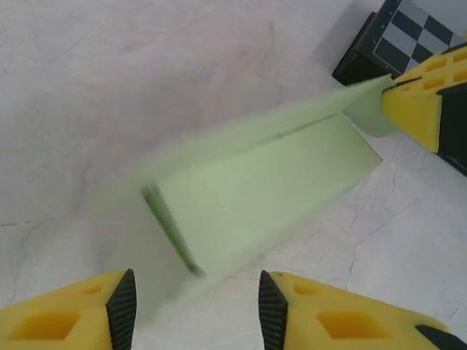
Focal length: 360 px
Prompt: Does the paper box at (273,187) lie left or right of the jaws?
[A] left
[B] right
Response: B

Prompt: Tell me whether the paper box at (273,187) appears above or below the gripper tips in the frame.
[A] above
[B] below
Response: A

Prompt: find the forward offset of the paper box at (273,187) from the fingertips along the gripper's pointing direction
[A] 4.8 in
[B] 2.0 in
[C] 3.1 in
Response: C

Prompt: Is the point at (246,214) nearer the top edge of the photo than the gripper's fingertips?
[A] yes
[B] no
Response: A

